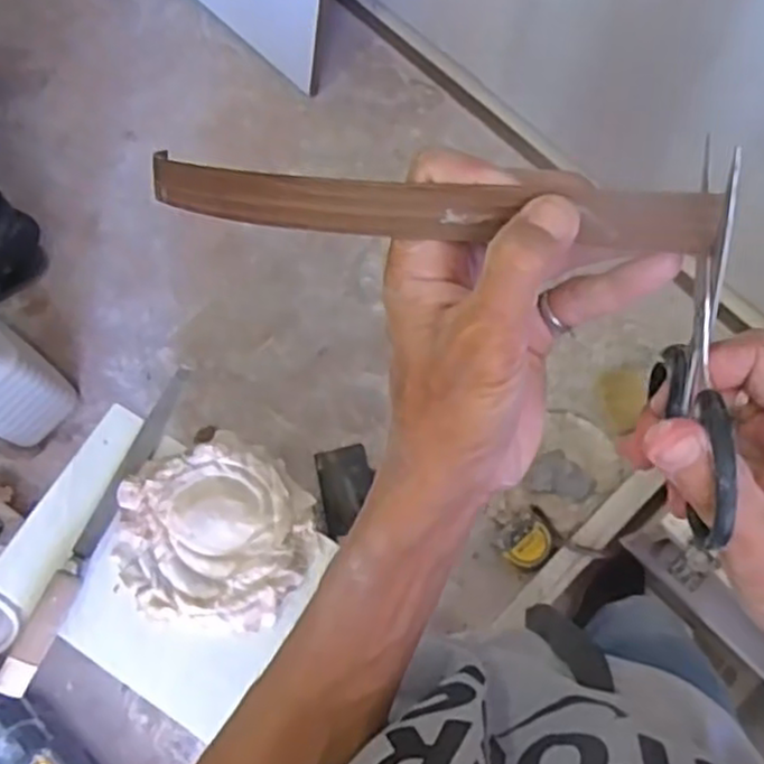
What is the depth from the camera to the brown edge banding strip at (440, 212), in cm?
29.3
